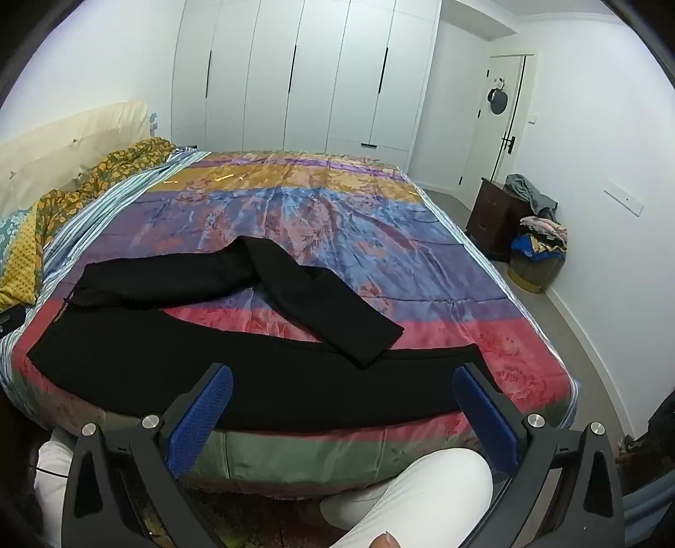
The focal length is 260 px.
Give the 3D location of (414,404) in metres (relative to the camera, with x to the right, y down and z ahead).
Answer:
(0.105, 0.167, 0.344)

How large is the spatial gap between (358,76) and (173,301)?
2.35 m

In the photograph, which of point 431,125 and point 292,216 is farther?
point 431,125

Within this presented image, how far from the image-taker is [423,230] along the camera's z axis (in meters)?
0.83

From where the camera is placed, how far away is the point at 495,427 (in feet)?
0.23

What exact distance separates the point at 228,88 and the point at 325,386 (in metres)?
2.57

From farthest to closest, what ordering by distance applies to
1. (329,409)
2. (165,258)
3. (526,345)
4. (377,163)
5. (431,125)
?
(431,125), (377,163), (165,258), (526,345), (329,409)

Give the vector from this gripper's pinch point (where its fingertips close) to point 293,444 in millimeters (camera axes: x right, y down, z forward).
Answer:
(-64, 160, 157)

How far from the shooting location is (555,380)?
372 millimetres

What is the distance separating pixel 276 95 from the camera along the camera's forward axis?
5.852ft

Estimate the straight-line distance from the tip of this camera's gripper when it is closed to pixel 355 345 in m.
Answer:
0.30

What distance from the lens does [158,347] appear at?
0.35 m

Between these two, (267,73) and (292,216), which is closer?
(292,216)

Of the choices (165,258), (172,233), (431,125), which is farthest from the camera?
(431,125)

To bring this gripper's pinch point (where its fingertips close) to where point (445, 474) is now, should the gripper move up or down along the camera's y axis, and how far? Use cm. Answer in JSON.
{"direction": "down", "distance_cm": 17.8}

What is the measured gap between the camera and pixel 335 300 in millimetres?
506

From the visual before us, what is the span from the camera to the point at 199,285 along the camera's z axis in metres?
0.49

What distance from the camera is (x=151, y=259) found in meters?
0.53

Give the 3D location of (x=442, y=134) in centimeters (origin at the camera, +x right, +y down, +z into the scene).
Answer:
(112.6, -176.7, 240.3)

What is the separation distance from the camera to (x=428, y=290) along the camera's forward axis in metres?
0.59

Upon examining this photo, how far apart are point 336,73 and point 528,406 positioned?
8.325ft

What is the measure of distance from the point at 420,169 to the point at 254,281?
2.77 meters

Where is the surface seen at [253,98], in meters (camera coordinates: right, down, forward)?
(-0.807, -1.730, 1.768)

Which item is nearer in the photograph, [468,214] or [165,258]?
[165,258]

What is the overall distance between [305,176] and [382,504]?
1.22 meters

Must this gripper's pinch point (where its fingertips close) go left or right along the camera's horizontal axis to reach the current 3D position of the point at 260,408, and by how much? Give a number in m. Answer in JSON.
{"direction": "left", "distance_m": 0.111}

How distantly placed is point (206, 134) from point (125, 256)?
6.830 feet
